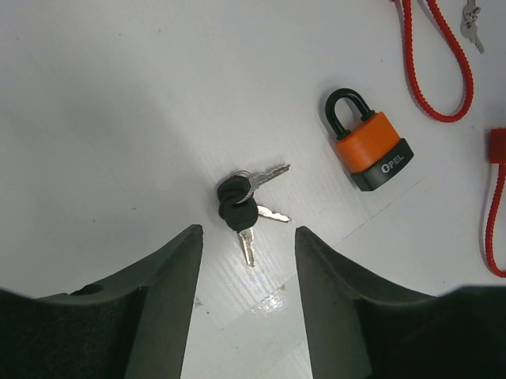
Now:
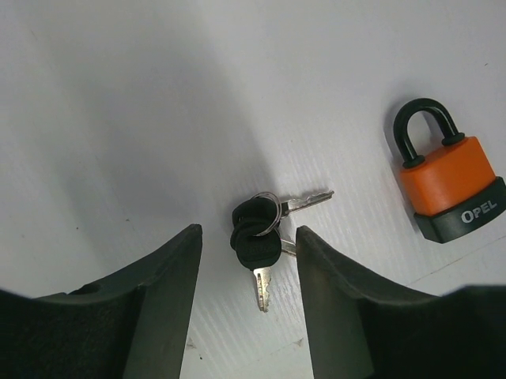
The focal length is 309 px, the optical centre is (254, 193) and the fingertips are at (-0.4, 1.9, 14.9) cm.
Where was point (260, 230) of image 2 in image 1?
[240, 199]
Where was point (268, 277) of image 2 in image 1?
[251, 236]
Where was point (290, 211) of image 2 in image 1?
[260, 183]
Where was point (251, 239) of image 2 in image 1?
[234, 206]
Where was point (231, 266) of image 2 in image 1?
[221, 229]
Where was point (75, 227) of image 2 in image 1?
[92, 219]
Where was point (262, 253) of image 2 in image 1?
[244, 216]
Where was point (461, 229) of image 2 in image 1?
[383, 177]
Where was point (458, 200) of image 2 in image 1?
[378, 158]
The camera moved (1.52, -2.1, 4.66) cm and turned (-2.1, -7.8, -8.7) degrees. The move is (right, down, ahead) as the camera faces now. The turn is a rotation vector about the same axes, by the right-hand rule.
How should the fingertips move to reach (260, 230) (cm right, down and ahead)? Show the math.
In image 1: (240, 199)
Lens distortion: small
Without the rotation = (240, 199) rotated by (2.1, 7.8, 8.7) degrees = (282, 189)
Shift in y = 189 - 230 = -41 px
Pixels from centre = 189 - 193 = -4 px
Depth = (focal length · move down - pixels from centre · move ahead) / shift = (309 · (-2.1) - (-4) · 4.66) / (-41) = (-648.9 - (-18.64)) / (-41) = -630.26 / (-41) = 15.4 cm
Right of the camera = (x - centre x) · depth / focal length = (260 - 254) · 15.4 / 309 = 0.3 cm
Down from the camera = (y - centre y) · depth / focal length = (230 - 193) · 15.4 / 309 = 1.8 cm
From the fingertips = (right, down, depth) - fingertips = (0.3, 1.8, 15.4) - (-0.4, 1.9, 14.9) = (0.7, -0.1, 0.5) cm
If I closed now, would that point be between the fingertips? yes
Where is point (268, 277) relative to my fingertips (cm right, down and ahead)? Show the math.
In image 1: (251, 236)
Lens distortion: small
Without the rotation = (251, 236) rotated by (2.1, 7.8, 8.7) degrees = (287, 227)
Shift in y = 227 - 277 = -50 px
Pixels from centre = 227 - 193 = 34 px
Depth = (focal length · move down - pixels from centre · move ahead) / shift = (309 · (-2.1) - 34 · 4.66) / (-50) = (-648.9 - 158.44) / (-50) = -807.34 / (-50) = 16.1 cm
Right of the camera = (x - centre x) · depth / focal length = (268 - 254) · 16.1 / 309 = 0.7 cm
Down from the camera = (y - centre y) · depth / focal length = (277 - 193) · 16.1 / 309 = 4.4 cm
From the fingertips = (right, down, depth) - fingertips = (0.7, 4.4, 16.1) - (-0.4, 1.9, 14.9) = (1.1, 2.5, 1.2) cm
If I closed now, would that point be between the fingertips? no
